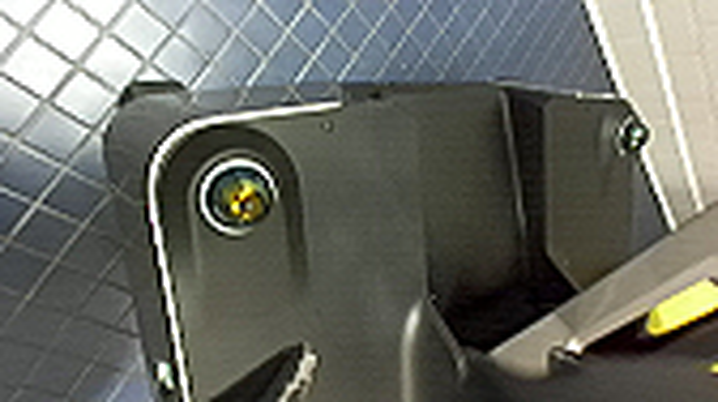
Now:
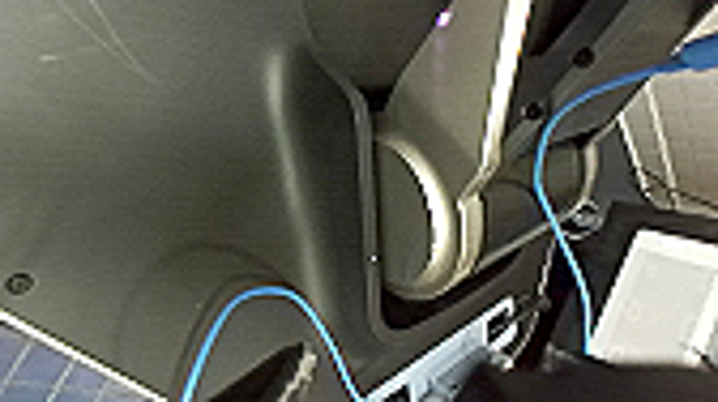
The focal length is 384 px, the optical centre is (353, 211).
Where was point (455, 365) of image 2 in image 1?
out of view
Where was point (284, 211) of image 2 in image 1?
out of view
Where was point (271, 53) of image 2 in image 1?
[404, 316]
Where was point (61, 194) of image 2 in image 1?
out of view
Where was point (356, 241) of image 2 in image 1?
out of view
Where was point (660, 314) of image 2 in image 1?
out of view
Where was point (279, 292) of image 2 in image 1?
out of view
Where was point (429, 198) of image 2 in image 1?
out of view
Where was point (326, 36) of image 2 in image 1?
[430, 270]
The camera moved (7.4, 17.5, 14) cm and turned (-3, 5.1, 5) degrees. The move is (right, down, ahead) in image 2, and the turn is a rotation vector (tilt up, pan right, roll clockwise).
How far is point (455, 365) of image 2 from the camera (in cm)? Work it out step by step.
Same point in image 1: out of view, so can't triangulate
Estimated depth ≈ 36.8 cm
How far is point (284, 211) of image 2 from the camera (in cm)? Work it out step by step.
Same point in image 1: out of view, so can't triangulate
Estimated depth ≈ 24.8 cm
